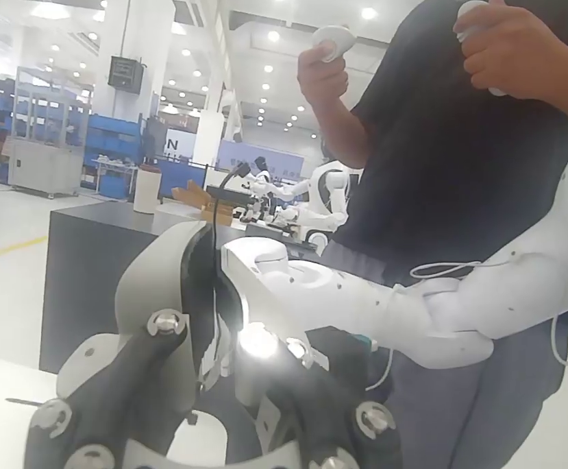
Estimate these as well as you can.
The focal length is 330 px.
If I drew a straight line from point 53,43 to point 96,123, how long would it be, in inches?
Best guess: 67.0in.
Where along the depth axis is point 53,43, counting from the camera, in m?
5.515m.
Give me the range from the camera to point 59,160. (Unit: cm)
Depth: 492.9cm.
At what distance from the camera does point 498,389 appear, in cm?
That's 52.4cm.
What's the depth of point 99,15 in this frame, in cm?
Roughly 574.8cm.
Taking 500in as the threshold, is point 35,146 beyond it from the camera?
No.
